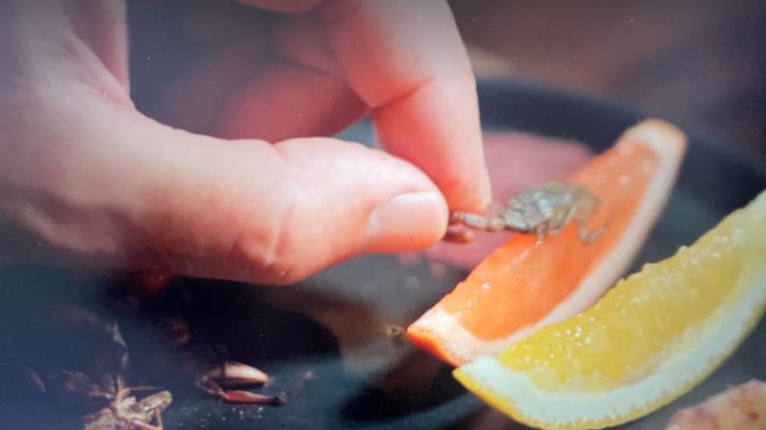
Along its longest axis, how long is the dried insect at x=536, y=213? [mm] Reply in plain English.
around 29 mm
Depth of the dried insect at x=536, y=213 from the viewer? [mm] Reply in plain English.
Somewhere near 229 mm.
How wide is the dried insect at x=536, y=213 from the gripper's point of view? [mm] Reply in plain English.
Around 10 mm, I'd say.
